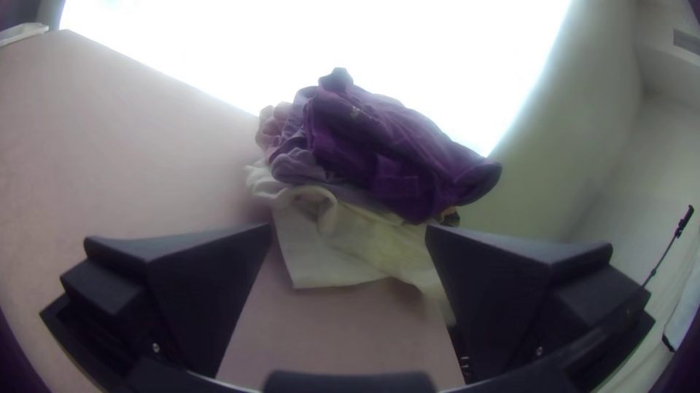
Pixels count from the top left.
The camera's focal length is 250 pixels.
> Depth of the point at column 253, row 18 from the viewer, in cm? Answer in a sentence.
The distance from the camera to the point at column 253, row 18 is 53.9 cm.
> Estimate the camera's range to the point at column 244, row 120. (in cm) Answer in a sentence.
The z-distance from the camera to the point at column 244, row 120 is 47.4 cm.
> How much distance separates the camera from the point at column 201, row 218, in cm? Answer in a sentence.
The camera sees the point at column 201, row 218 at a depth of 22.2 cm.
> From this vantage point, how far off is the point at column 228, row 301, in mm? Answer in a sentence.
Along the camera's viewing axis, the point at column 228, row 301 is 68 mm out.
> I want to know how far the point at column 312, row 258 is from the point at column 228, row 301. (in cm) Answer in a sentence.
distance from the point at column 312, row 258 to the point at column 228, row 301 is roughly 17.1 cm
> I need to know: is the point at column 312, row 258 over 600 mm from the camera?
nope
